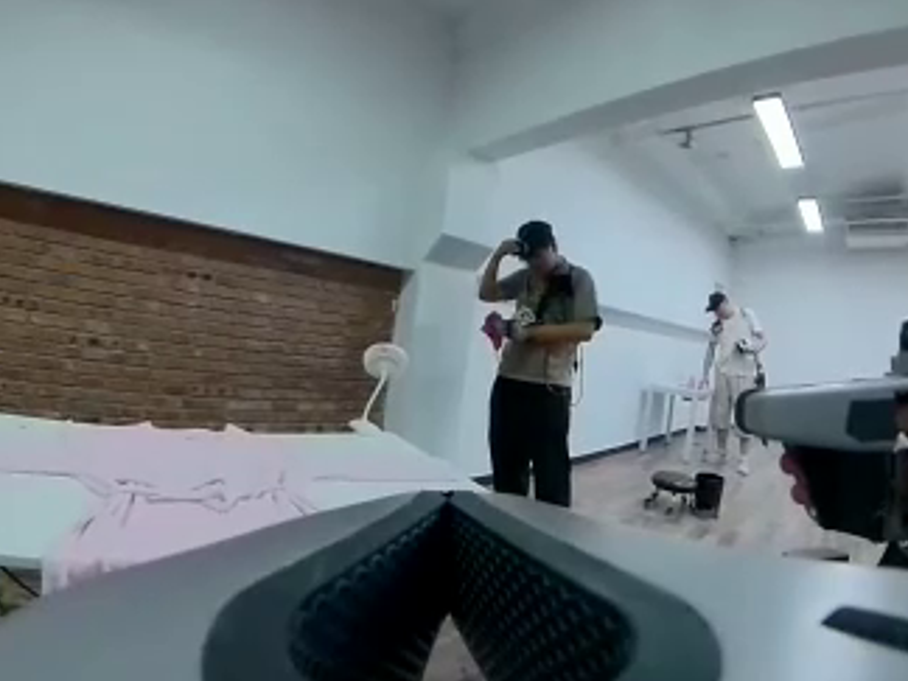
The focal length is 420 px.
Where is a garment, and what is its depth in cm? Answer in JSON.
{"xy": [531, 416], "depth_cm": 192.4}
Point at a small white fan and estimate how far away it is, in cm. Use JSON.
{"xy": [388, 360], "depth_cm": 136.8}
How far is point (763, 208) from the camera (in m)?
4.728
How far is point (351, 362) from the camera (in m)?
2.287
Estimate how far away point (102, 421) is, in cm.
150.7
